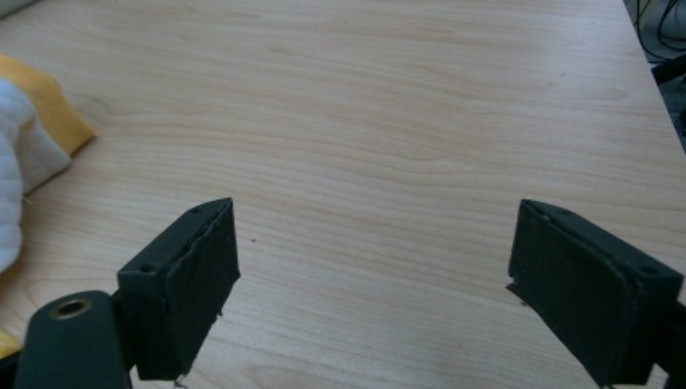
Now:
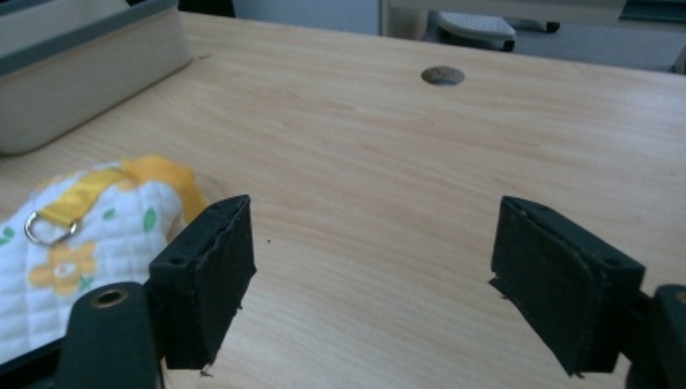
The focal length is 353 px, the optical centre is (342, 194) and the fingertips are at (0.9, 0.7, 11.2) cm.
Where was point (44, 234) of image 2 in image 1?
out of view
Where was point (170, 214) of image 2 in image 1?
[14, 113]
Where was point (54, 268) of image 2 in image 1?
out of view
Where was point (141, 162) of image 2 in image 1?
out of view
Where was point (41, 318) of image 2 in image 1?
out of view
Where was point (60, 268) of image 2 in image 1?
out of view
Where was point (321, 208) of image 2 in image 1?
[222, 110]
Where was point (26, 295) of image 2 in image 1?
out of view
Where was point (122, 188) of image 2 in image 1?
out of view
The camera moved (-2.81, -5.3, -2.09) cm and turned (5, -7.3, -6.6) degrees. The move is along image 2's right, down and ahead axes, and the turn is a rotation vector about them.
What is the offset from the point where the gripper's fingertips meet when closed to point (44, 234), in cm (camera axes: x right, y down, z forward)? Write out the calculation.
Same point in image 1: out of view, so can't triangulate
Depth by eye ≈ 18.7 cm
Right of the camera ≈ -16.0 cm
Down from the camera ≈ 2.1 cm
Offset = (right, down, depth) − fingertips = (-16.0, 2.1, 18.7) − (0.9, 0.7, 11.2) = (-16.9, 1.4, 7.5) cm
Would the fingertips close on that exact spot? no
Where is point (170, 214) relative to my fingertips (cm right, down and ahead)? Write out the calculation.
Same point in image 1: (14, 113)
Lens distortion: small
With the camera's turn undone = (14, 113) rotated by (-5, 7.3, 6.6) degrees = (102, 121)
Disparity in y = 121 − 214 = -93 px
Pixels from centre = 121 − 194 = -73 px
Depth = (focal length × move down − pixels from centre × move ahead) / disparity = (353 × (-5.3) − (-73) × (-2.09)) / (-93) = (-1870.9 − 152.57) / (-93) = -2023.47 / (-93) = 21.8 cm
Right of the camera = (x − centre x) × depth / focal length = (170 − 342) × 21.8 / 353 = -10.6 cm
Down from the camera = (y − centre y) × depth / focal length = (214 − 194) × 21.8 / 353 = 1.2 cm
Offset = (right, down, depth) − fingertips = (-10.6, 1.2, 21.8) − (0.9, 0.7, 11.2) = (-11.5, 0.5, 10.6) cm
Would the fingertips close on that exact spot? no
